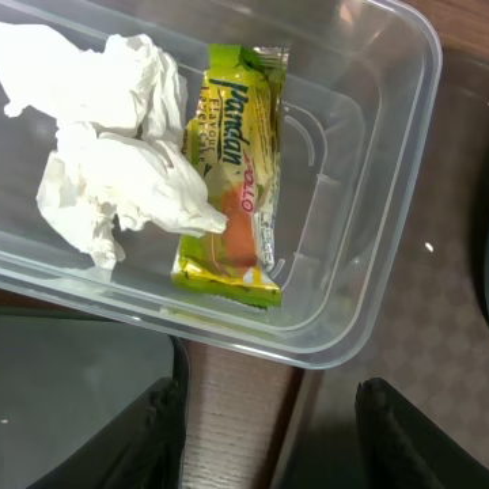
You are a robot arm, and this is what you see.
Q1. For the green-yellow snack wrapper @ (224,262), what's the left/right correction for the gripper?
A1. 2.1 cm to the left to line up with the green-yellow snack wrapper @ (224,262).

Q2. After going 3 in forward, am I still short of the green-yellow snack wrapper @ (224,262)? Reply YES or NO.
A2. YES

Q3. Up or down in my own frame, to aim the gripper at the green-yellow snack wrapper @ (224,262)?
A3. In the gripper's own frame, the vertical direction toward the green-yellow snack wrapper @ (224,262) is down.

